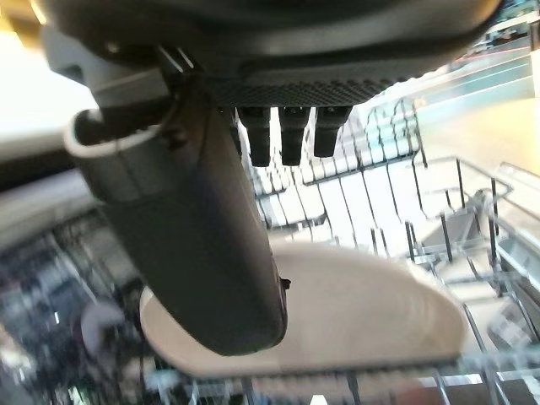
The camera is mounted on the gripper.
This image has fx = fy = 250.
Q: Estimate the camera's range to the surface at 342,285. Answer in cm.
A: 18.9 centimetres
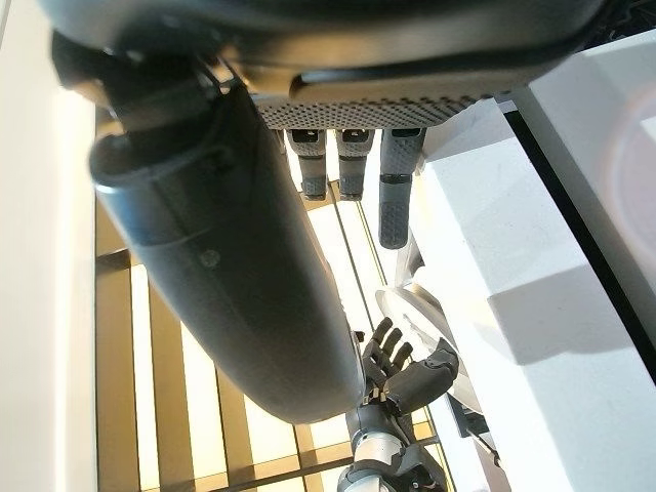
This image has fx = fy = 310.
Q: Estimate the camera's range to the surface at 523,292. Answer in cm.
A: 11.0 centimetres
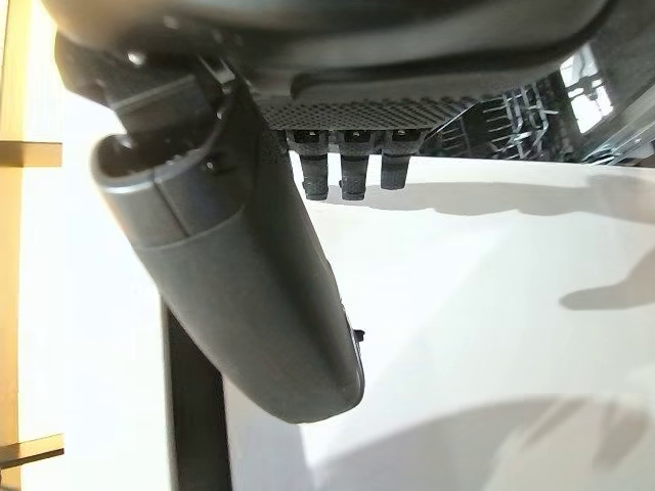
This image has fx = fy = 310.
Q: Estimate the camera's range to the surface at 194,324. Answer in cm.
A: 6.3 centimetres
